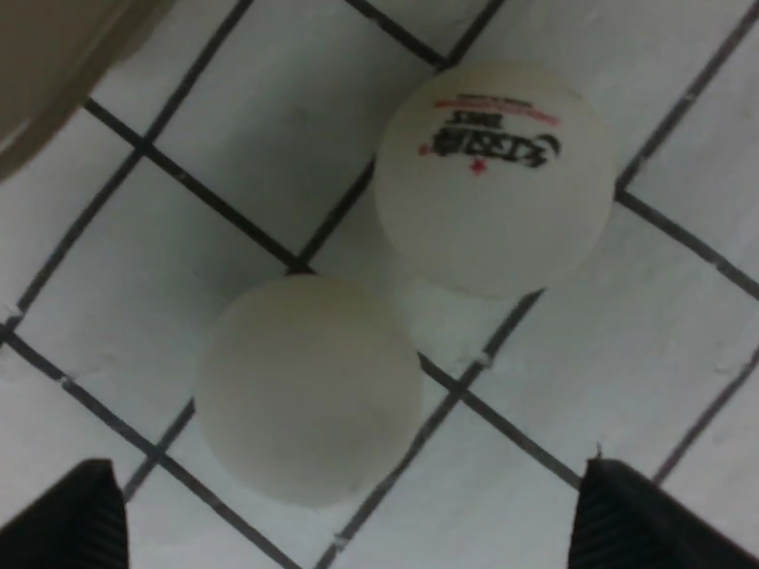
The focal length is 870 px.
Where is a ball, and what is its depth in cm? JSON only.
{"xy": [309, 387], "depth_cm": 13.8}
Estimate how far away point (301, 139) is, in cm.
17.5
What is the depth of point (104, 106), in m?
0.18
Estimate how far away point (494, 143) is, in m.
0.13
